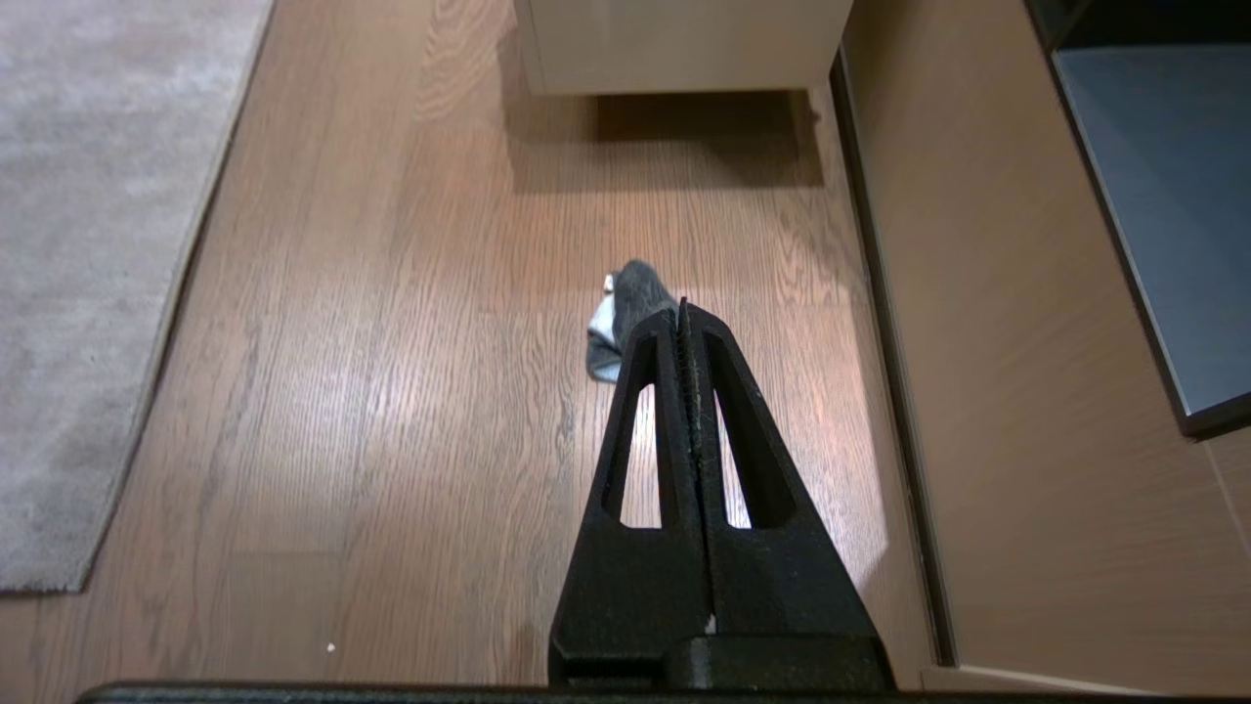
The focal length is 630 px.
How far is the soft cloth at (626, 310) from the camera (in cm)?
77.6
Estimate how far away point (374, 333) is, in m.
0.800
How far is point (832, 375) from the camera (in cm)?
76.8
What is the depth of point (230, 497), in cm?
72.2
